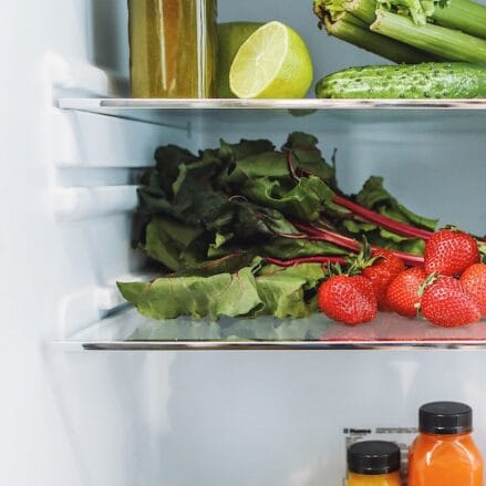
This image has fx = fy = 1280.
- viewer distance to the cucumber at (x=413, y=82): 904 millimetres
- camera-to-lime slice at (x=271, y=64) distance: 904 millimetres
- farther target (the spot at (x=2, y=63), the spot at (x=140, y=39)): The spot at (x=140, y=39)
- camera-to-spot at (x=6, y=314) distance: 784 millimetres
